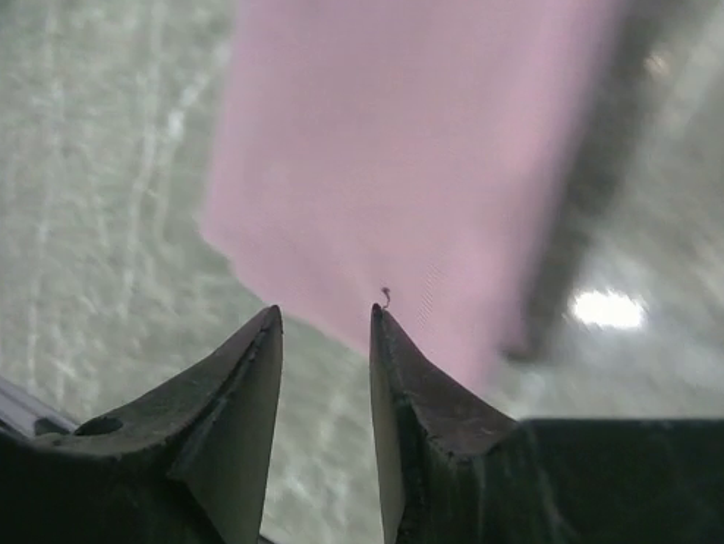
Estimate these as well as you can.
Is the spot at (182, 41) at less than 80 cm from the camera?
Yes

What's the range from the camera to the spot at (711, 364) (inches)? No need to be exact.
8 in

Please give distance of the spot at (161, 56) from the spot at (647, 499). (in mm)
374 mm

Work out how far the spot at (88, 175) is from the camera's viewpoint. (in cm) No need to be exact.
42 cm

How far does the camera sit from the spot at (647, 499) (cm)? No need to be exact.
3 cm

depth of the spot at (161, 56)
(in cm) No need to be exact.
35 cm

